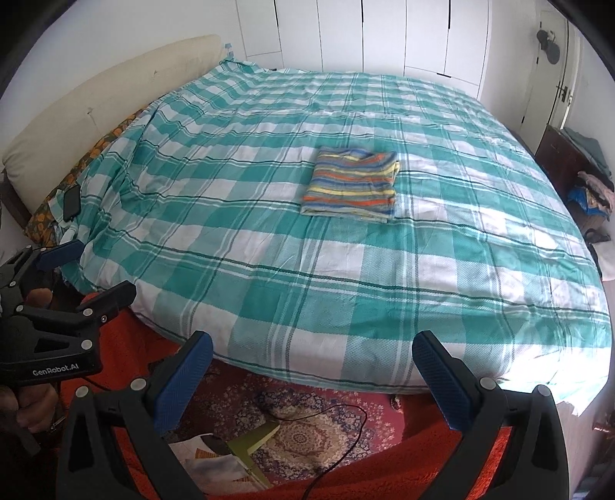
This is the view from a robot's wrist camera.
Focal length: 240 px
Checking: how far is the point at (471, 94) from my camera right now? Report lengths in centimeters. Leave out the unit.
141.0
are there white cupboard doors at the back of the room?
yes, along the back wall
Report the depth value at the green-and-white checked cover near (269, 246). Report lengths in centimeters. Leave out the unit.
42.9
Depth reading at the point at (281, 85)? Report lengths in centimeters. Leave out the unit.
106.8
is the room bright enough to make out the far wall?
yes, it's well lit
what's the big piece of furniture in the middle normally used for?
sleeping or resting
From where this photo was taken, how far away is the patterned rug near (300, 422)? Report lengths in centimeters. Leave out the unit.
62.4
